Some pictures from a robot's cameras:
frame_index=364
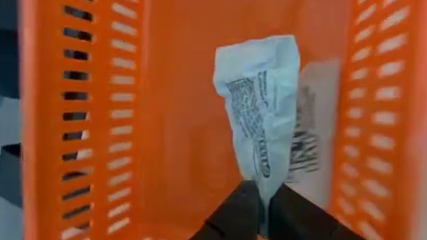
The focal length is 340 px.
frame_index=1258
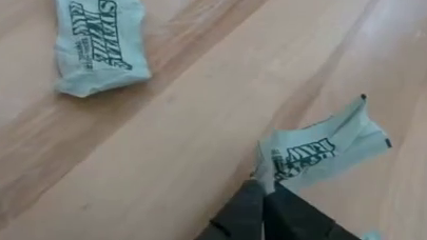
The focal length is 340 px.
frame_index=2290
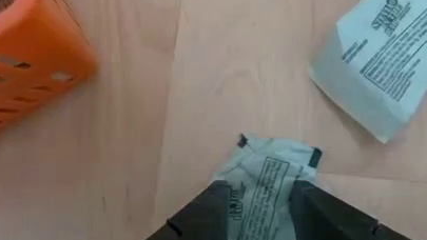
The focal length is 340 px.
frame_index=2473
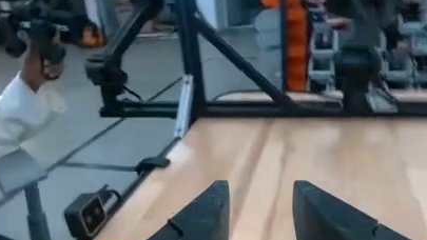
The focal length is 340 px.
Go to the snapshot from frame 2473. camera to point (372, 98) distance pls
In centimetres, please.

~71.3 cm

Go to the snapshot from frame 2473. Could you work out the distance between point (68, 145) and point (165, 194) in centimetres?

~237.0 cm

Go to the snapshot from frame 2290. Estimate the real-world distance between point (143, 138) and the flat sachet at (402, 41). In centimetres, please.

~8.6 cm

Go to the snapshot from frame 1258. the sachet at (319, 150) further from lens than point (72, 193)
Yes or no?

yes

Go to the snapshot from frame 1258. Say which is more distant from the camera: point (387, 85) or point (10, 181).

point (387, 85)

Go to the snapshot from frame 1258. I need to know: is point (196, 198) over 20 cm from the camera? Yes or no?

no

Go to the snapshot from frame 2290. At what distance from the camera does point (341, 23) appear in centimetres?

~10.3 cm

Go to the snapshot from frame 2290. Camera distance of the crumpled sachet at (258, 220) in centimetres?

~10.0 cm

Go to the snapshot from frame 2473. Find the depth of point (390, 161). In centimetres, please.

~53.8 cm

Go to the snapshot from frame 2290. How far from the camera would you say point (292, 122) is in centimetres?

~10.7 cm

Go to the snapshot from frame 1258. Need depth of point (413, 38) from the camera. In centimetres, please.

~20.8 cm

